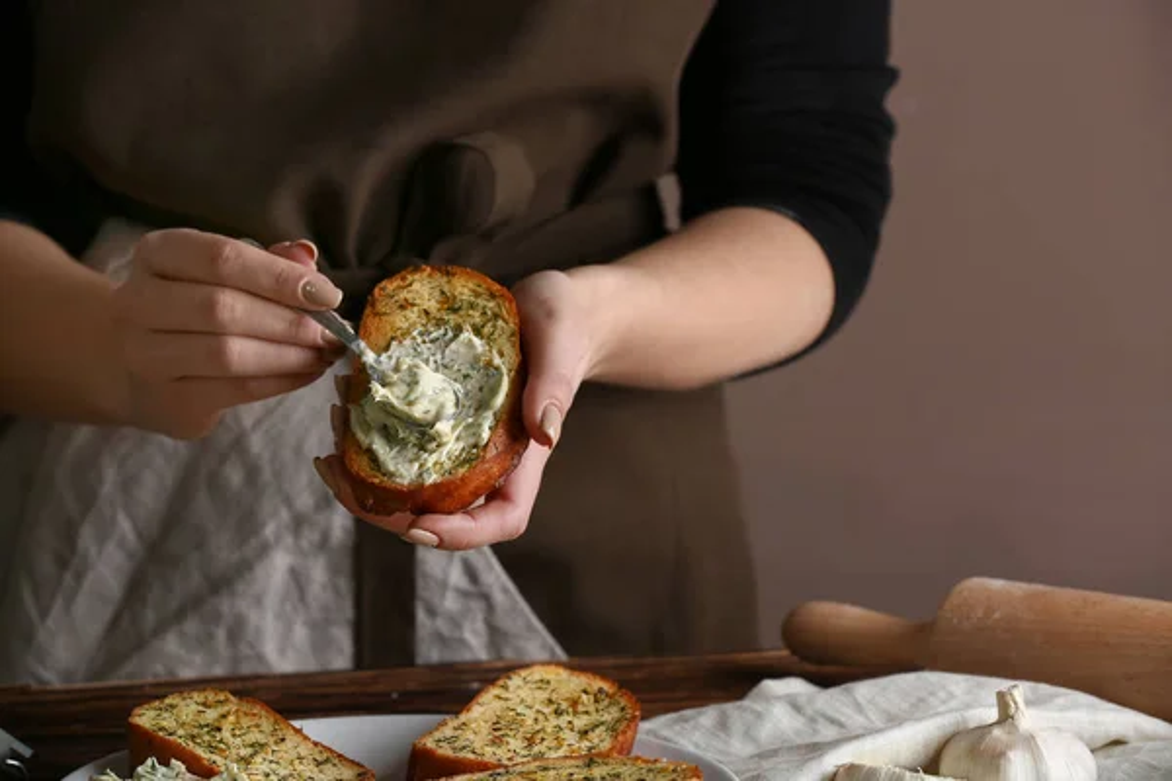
### Next: overall length of the toasted bread slice seen at 407,325.
A: 12 cm
B: 22 cm
A: 12 cm

### How far should the jaws open to grab the toasted bread slice seen at 407,325?
A: 4 cm
B: 1 cm
C: 9 cm
D: 2 cm
C: 9 cm

### Quick one: depth of the toasted bread slice seen at 407,325?
A: 302 cm
B: 83 cm
C: 196 cm
D: 127 cm
D: 127 cm

